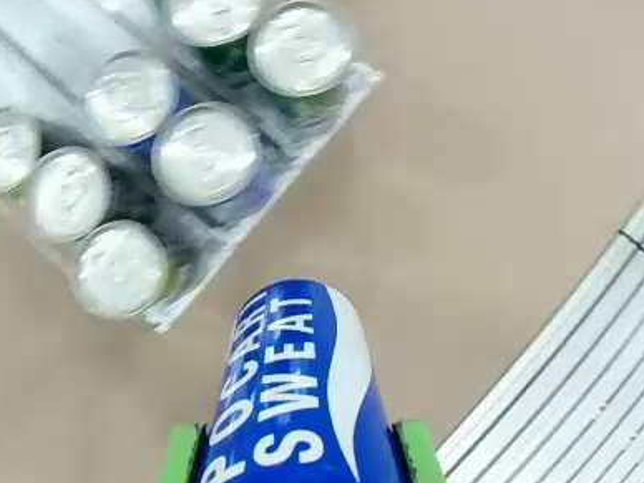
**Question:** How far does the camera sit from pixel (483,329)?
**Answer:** Looks like 44.2 cm.

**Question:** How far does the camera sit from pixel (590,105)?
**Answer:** Looks like 43.9 cm.

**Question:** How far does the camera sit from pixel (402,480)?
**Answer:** Looks like 12.0 cm.

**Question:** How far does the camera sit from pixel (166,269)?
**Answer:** Looks like 31.8 cm.

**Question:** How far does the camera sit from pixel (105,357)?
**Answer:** Looks like 44.1 cm.

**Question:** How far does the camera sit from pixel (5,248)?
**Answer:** Looks like 43.9 cm.

